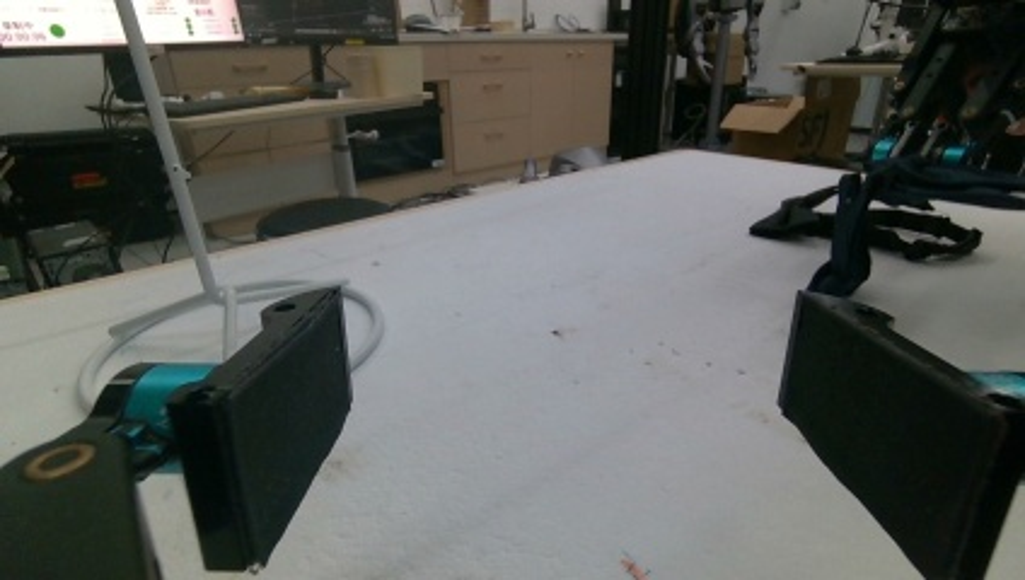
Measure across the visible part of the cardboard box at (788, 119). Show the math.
Physical span: about 55.1 cm
Endpoints: (724, 119), (849, 119)
Apparent span = 849 - 724 = 125 px
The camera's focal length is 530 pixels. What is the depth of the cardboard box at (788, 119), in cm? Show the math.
Distance from the camera = focal length * physical span / apparent span = 530 * 55.1 / 125 = 233.6 cm
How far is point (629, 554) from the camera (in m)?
0.153
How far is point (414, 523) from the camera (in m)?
0.165
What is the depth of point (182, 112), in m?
1.279
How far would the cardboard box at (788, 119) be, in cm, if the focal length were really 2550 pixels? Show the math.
Distance from the camera = focal length * physical span / apparent span = 2550 * 55.1 / 125 = 1124.0 cm
